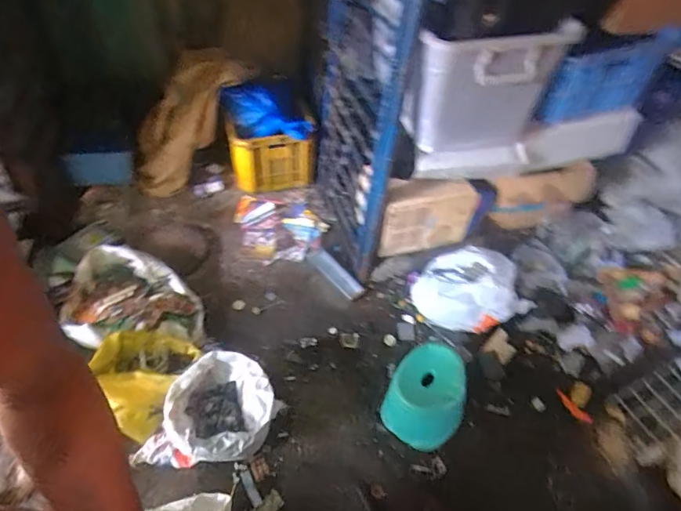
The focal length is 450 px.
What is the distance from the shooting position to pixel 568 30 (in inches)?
43.25

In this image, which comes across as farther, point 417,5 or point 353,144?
point 353,144

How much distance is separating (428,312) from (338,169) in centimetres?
66.5

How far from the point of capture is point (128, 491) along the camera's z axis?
0.40 m

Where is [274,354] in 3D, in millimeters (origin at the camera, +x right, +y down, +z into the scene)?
(-230, 347, 1580)

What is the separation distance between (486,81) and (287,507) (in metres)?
1.27

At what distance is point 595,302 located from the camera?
1603 millimetres

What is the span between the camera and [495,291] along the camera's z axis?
158.7 centimetres

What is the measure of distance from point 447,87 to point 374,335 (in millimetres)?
883

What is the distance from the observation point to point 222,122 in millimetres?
1899

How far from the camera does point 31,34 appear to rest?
162.4cm

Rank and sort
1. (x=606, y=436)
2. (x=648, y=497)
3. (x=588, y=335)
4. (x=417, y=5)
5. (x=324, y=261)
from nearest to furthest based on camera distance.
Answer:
(x=417, y=5) → (x=648, y=497) → (x=606, y=436) → (x=588, y=335) → (x=324, y=261)

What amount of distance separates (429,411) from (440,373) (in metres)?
0.14

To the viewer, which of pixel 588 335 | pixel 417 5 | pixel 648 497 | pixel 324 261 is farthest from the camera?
pixel 324 261

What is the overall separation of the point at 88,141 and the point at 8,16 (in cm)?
49.6

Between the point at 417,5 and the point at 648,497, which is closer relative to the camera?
the point at 417,5

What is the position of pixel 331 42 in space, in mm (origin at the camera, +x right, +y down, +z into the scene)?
(-34, -772, 1638)

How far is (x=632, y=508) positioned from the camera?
47.74 inches

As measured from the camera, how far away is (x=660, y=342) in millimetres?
1678

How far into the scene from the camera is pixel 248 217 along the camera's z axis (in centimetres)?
191.4

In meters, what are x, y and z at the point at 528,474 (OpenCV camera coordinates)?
(0.559, 0.651, 1.343)

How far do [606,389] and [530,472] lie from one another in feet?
1.23

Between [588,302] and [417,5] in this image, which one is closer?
[417,5]
